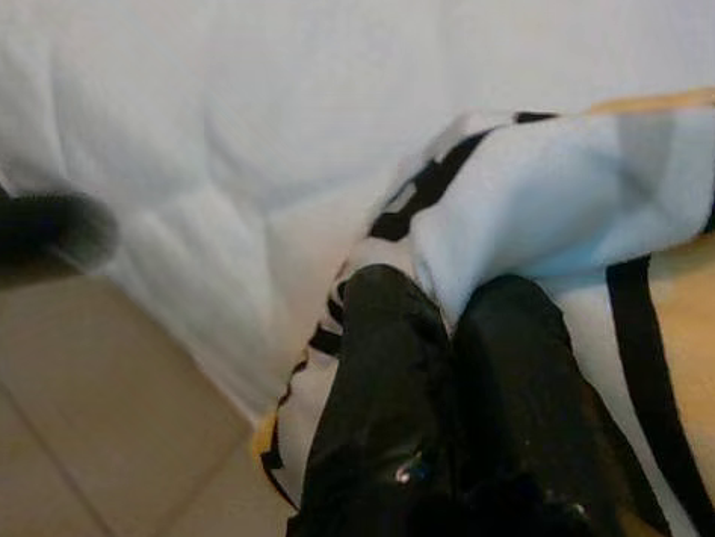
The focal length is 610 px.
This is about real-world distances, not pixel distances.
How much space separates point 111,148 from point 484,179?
0.758 feet

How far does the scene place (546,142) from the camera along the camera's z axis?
3.42 inches

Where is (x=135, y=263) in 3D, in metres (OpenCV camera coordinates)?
(-0.093, -0.002, 0.267)

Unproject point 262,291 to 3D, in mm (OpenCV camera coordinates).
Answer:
(-33, 8, 221)

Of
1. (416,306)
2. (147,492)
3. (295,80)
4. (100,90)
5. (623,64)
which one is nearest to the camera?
(416,306)

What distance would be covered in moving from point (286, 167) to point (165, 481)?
77.9 centimetres

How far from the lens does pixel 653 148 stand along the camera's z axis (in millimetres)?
86

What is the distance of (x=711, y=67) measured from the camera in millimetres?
172

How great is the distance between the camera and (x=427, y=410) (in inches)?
2.51

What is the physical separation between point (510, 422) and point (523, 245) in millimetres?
33

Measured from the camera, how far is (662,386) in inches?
3.47

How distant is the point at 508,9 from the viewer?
0.718ft

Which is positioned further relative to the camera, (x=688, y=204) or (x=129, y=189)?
(x=129, y=189)

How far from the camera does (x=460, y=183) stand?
3.48 inches

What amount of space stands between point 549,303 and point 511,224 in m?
0.01

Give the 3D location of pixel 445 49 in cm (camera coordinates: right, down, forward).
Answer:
(3.2, -8.0, 22.0)

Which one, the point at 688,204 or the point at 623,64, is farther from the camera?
the point at 623,64

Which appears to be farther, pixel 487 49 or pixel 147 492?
pixel 147 492

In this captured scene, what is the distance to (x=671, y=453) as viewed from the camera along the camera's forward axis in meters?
0.08

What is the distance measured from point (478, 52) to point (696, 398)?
159 mm

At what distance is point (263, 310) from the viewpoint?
22.0 centimetres

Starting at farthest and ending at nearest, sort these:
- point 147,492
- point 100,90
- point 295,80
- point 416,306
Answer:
point 147,492 > point 100,90 > point 295,80 > point 416,306

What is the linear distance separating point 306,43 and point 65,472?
89.5 cm
